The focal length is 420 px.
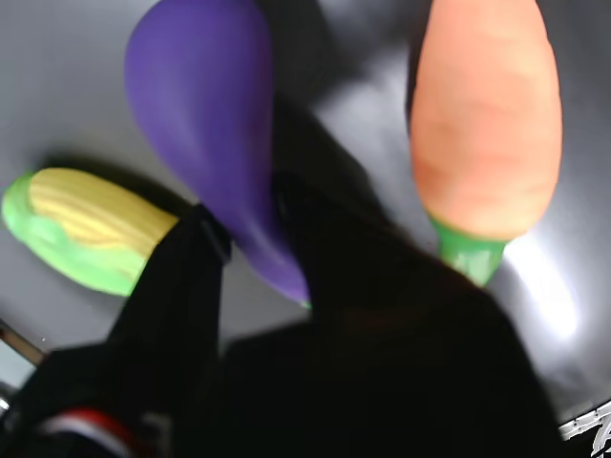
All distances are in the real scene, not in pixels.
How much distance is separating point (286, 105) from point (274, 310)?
4.95 inches

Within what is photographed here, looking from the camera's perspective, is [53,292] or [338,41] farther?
[53,292]

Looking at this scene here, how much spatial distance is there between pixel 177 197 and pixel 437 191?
118 mm

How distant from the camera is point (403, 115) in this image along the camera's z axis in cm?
13.8

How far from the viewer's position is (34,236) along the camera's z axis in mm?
159

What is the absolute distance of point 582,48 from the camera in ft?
0.33

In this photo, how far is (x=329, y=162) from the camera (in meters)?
0.16

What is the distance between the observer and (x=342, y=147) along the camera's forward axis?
5.95 inches

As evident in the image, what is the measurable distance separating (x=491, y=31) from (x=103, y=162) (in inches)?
6.70

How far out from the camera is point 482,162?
10.1 cm

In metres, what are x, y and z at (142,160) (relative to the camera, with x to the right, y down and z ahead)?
(-0.068, -0.032, 0.172)

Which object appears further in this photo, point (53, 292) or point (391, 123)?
point (53, 292)

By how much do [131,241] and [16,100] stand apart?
0.335 ft

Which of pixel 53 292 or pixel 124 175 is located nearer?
pixel 124 175

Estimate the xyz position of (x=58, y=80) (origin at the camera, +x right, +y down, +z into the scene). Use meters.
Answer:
(-0.107, -0.068, 0.148)

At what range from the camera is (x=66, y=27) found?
0.13m

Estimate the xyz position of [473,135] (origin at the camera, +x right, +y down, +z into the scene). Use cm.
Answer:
(4.7, -2.6, 10.0)

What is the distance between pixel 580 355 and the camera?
0.720ft

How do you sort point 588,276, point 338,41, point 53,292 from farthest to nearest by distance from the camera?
point 53,292, point 588,276, point 338,41

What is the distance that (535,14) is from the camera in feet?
0.27

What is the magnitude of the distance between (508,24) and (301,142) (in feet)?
0.30

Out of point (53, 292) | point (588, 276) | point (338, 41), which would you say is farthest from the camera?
point (53, 292)

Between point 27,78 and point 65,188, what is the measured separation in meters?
0.06
